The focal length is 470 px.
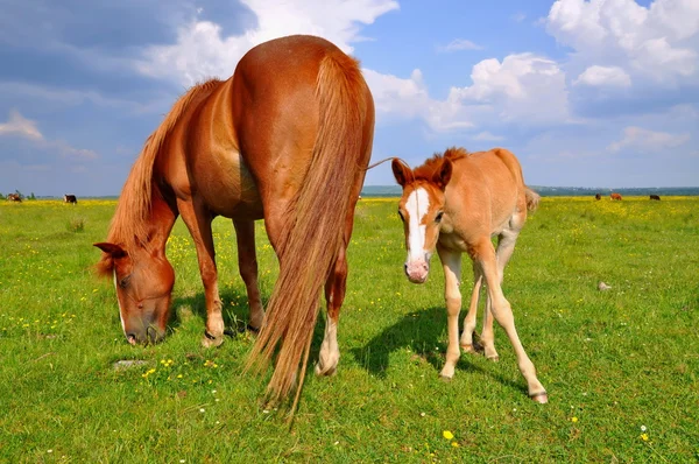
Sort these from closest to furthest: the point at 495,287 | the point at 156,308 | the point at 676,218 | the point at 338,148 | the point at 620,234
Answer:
the point at 338,148
the point at 495,287
the point at 156,308
the point at 620,234
the point at 676,218

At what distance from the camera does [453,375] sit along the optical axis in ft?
14.5

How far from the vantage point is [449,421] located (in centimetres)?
352

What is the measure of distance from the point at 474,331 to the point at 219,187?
3.53 m

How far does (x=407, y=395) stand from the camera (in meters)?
3.93

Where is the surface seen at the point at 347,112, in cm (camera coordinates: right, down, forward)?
(-1, -89, 346)

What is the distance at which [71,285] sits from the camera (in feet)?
25.4

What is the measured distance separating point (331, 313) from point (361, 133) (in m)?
1.53

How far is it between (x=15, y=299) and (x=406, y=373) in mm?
5940

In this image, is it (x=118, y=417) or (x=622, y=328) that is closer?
(x=118, y=417)

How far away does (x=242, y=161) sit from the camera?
3.86m

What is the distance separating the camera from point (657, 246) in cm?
1211

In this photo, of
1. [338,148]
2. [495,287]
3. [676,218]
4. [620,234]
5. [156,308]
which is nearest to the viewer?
[338,148]

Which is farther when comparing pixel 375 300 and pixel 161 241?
pixel 375 300

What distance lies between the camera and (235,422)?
336 cm

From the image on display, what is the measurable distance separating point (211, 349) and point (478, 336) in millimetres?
3081

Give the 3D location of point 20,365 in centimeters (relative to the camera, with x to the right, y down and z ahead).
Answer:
(-311, 126, 440)

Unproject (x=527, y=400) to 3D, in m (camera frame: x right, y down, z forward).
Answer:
(1.48, 1.40, 3.88)

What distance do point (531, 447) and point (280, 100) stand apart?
3035 mm

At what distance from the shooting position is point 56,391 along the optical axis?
393cm

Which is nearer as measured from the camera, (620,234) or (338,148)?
(338,148)

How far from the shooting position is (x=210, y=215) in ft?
16.2

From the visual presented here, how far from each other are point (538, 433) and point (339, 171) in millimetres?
2385
